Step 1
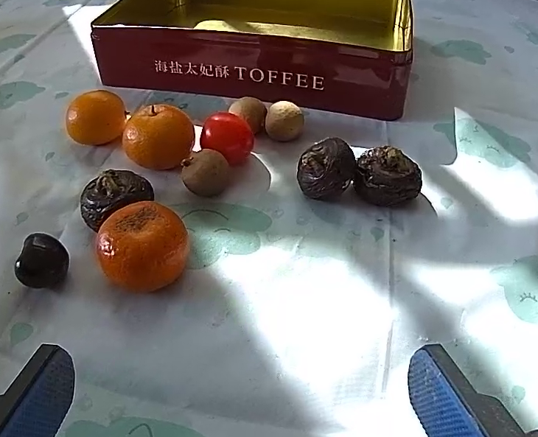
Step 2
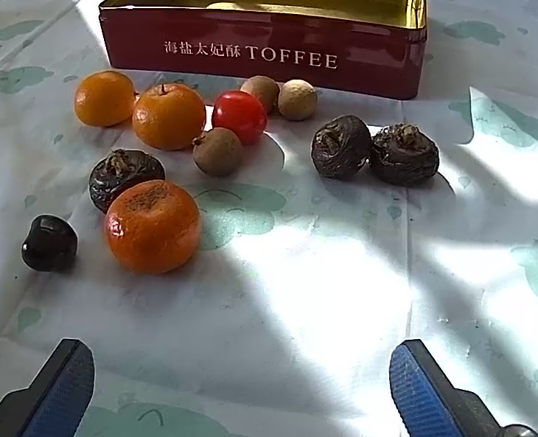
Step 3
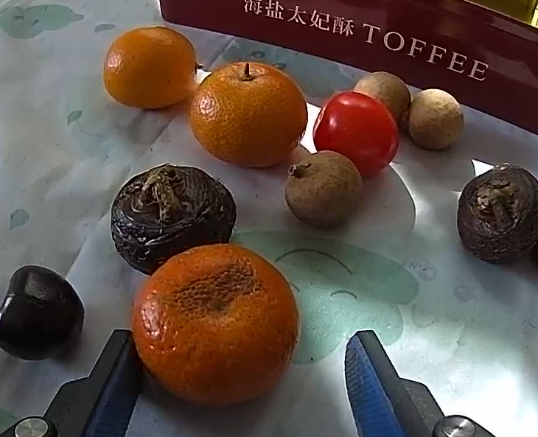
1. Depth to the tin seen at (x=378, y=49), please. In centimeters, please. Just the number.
19.7
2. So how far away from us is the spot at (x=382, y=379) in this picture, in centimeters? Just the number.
9.3
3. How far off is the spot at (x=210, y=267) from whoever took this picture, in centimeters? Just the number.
10.8
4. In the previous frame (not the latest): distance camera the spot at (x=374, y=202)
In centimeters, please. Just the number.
22.5
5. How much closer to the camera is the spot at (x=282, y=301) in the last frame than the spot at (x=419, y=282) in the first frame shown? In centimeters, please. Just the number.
9.9
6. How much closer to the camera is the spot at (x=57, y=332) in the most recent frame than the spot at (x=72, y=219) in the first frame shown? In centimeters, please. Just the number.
12.2
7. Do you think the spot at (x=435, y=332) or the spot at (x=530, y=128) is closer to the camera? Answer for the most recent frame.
spot at (x=435, y=332)
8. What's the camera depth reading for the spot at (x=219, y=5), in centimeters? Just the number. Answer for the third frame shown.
21.6
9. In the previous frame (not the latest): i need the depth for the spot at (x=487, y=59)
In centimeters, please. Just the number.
32.8
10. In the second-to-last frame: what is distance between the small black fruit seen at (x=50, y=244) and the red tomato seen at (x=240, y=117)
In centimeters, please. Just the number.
11.9
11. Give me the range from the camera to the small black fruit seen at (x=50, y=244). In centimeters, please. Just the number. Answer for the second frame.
18.9
